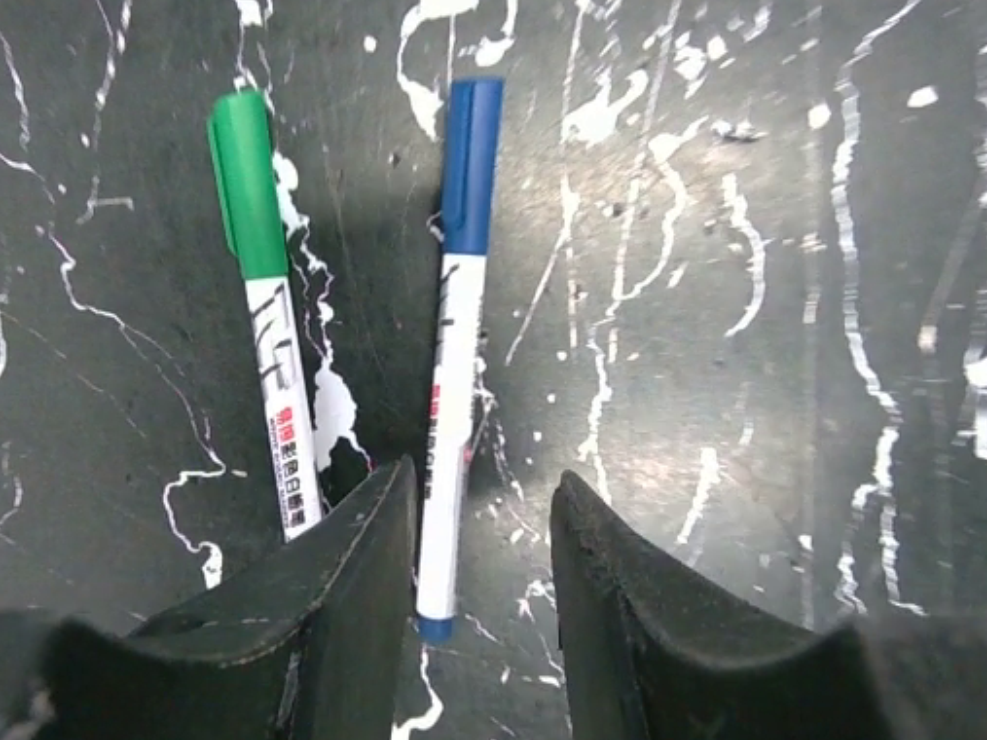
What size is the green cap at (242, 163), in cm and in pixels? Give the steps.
True span ≈ 4.1 cm
Edge pixels: (233, 94), (259, 277)
Apparent span = √((259 − 233)² + (277 − 94)²) = 185 px
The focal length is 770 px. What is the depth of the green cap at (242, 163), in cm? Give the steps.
Depth = focal length × true span ÷ apparent span = 770 × 4.1 ÷ 185 = 17.1 cm
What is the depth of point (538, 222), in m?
0.19
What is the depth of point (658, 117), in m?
0.19
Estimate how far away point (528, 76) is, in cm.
18.2
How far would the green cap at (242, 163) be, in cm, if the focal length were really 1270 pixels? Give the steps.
Depth = focal length × true span ÷ apparent span = 1270 × 4.1 ÷ 185 = 28.1 cm
